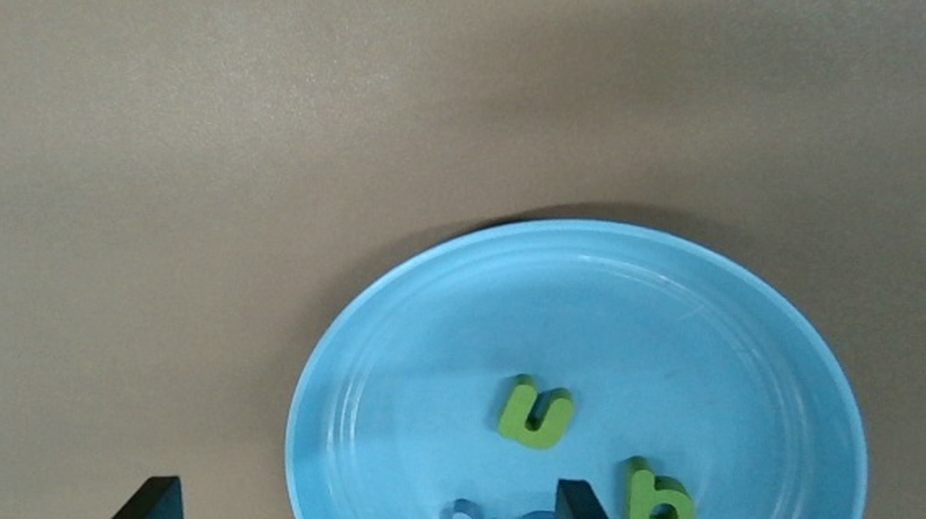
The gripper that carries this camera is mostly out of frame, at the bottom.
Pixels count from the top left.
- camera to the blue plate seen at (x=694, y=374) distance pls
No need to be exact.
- 227 millimeters
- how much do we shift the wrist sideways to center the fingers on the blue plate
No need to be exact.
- Right: 113 millimeters
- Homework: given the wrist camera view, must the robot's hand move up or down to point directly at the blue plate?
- Up
